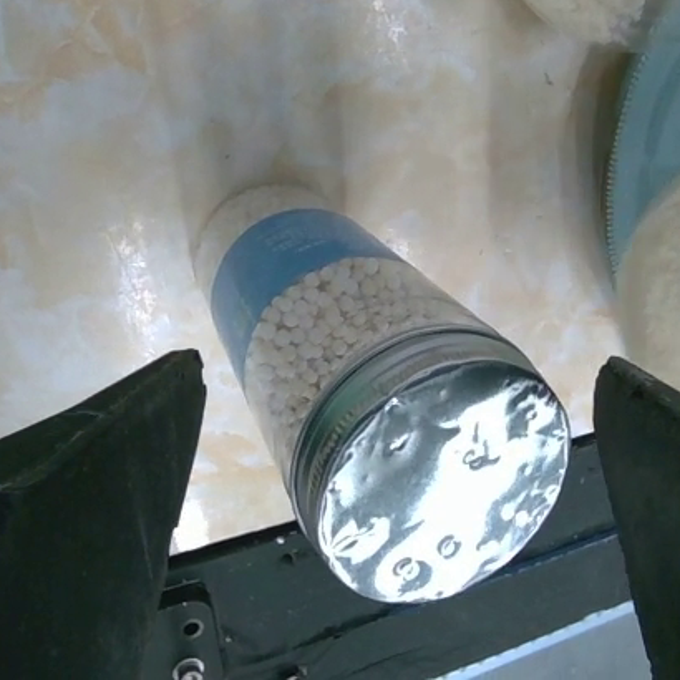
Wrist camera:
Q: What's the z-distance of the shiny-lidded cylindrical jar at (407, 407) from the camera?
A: The depth is 13 centimeters.
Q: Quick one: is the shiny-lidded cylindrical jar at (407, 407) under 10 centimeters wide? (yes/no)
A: Yes.
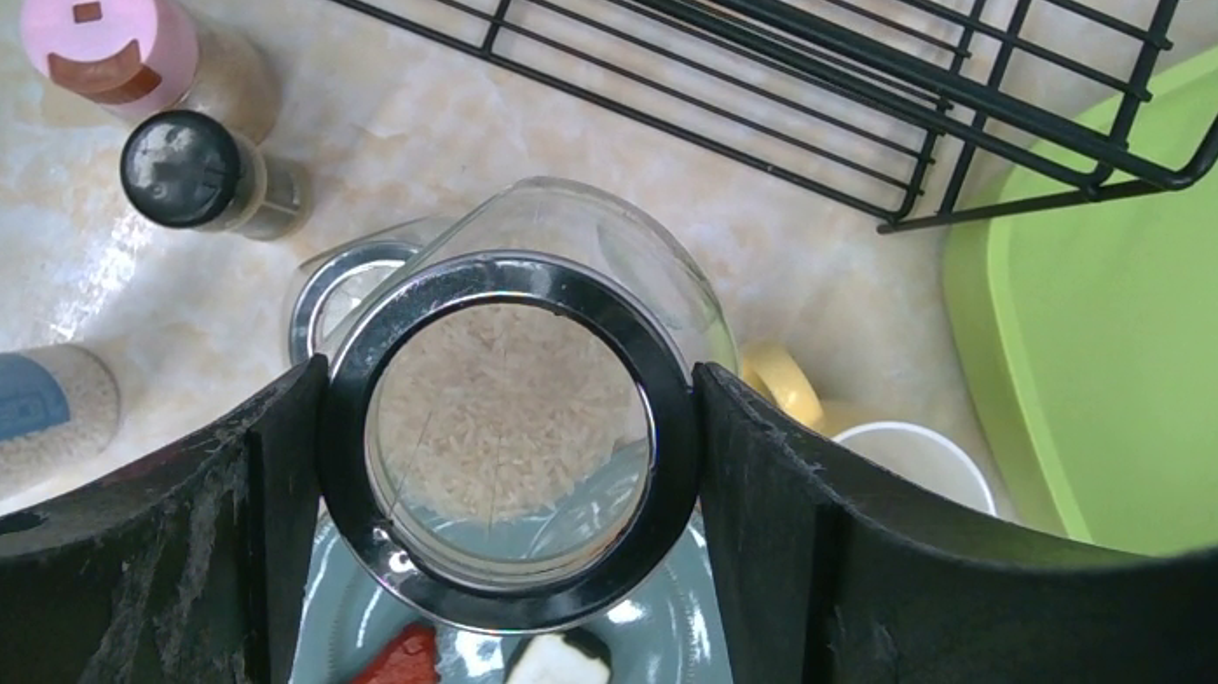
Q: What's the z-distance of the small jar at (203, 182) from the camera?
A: The depth is 25 centimeters.
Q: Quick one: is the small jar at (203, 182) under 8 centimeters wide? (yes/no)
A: Yes.
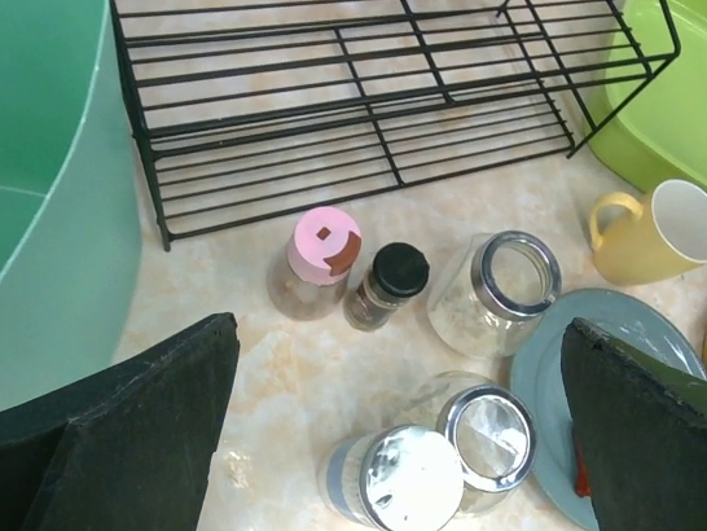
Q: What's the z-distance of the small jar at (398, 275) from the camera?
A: The depth is 39 centimeters.
